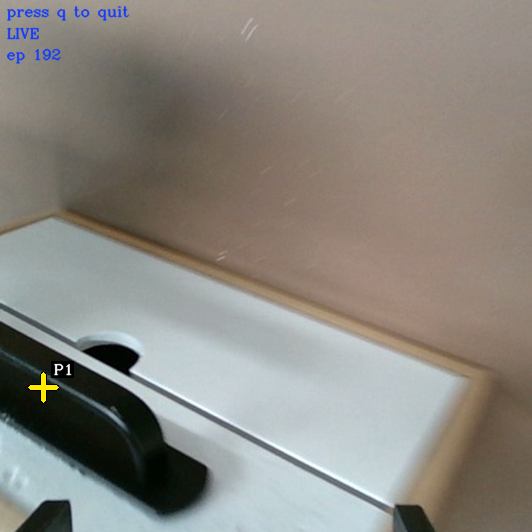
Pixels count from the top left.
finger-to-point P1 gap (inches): 4
